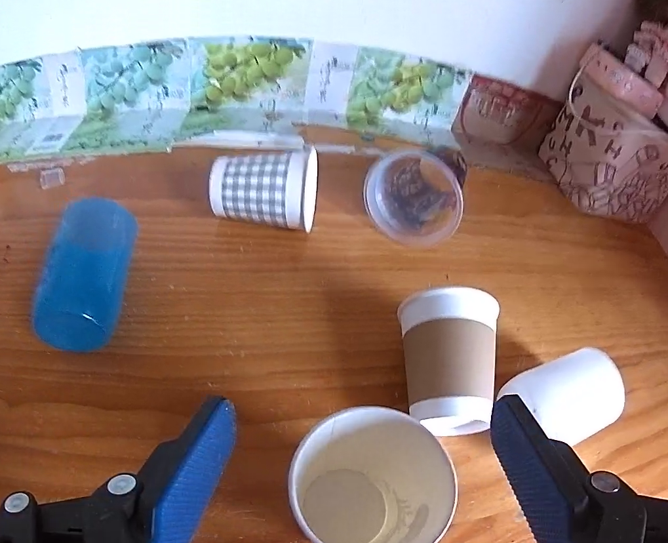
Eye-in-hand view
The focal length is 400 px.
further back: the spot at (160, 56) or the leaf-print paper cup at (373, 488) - the spot at (160, 56)
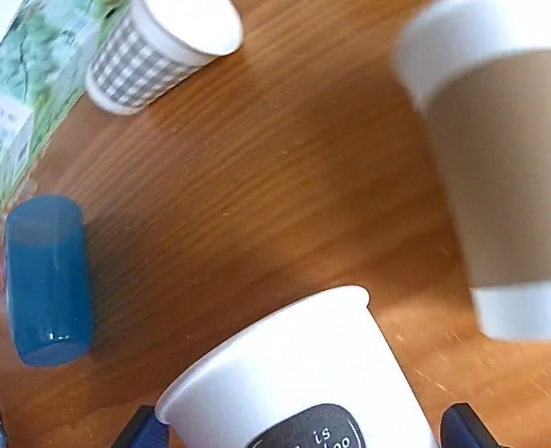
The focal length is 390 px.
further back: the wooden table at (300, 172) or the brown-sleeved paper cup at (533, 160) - the wooden table
